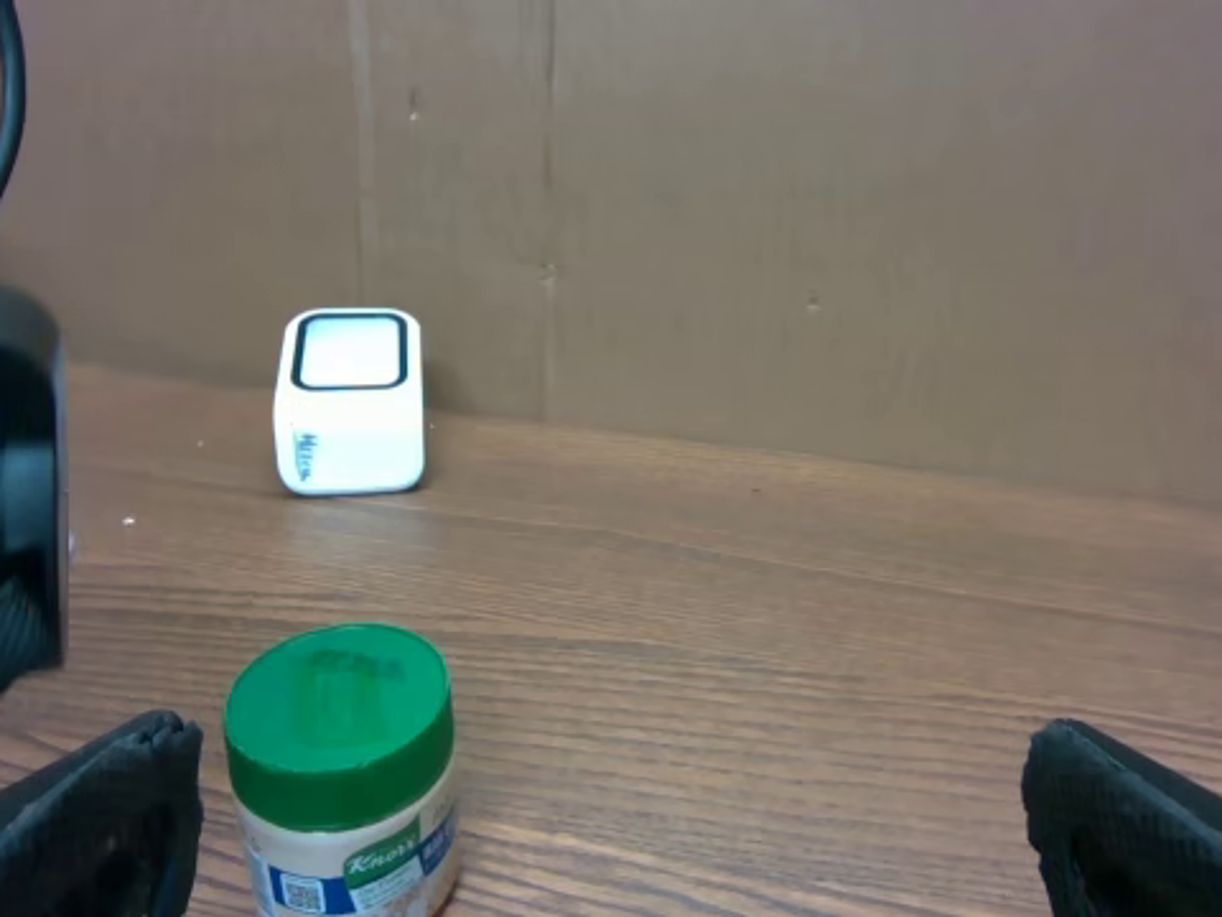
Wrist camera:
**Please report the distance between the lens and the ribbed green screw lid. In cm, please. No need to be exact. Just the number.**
25

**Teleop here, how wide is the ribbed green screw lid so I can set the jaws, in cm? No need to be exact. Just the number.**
6

